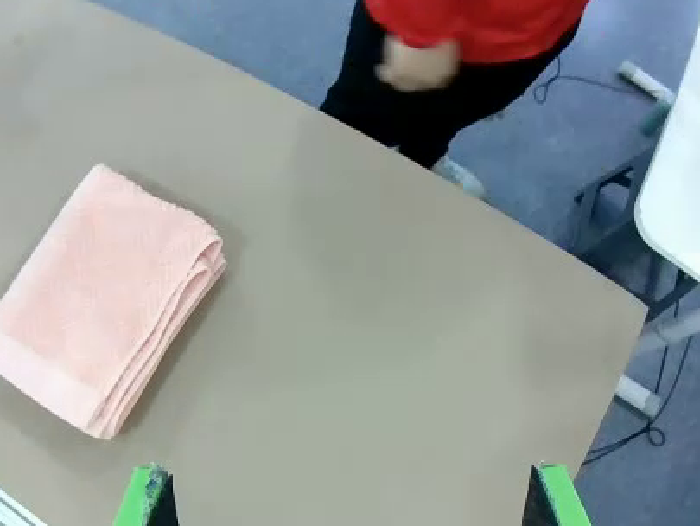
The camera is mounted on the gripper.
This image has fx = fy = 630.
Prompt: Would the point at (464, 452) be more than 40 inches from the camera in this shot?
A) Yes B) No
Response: B

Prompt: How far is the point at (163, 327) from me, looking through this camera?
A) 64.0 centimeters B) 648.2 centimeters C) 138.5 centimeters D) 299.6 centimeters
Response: A

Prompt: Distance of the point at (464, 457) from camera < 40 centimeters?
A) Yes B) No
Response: B

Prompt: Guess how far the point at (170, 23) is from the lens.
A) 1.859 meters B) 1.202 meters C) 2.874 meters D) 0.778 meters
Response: A

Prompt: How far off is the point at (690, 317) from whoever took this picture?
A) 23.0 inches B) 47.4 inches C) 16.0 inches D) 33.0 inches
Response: B

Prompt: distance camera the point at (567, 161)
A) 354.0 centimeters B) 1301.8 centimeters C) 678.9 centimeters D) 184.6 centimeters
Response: D

